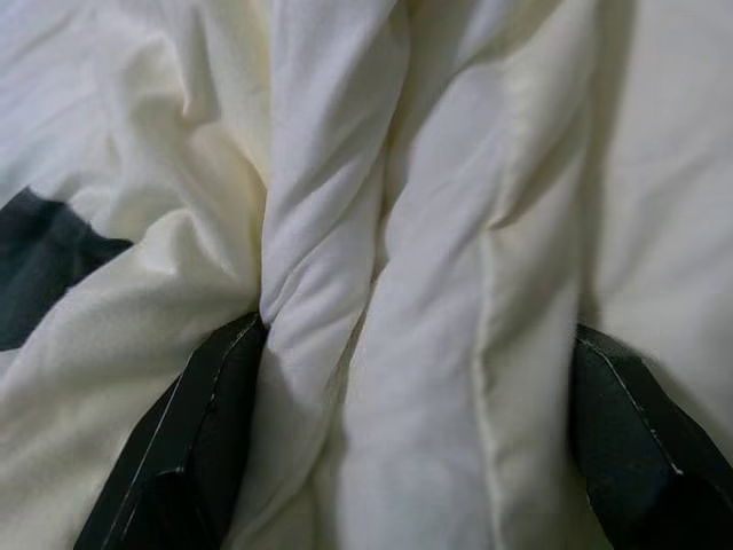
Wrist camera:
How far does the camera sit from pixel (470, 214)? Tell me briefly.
It's about 3.3 inches away.
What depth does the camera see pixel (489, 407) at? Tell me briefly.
About 3.2 inches.
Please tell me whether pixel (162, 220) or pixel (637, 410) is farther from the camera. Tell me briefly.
Farther: pixel (162, 220)
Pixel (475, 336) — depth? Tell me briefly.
It's about 3.3 inches away.
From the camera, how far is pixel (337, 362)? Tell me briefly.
3.7 inches.
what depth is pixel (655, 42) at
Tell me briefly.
Maybe 3.6 inches.
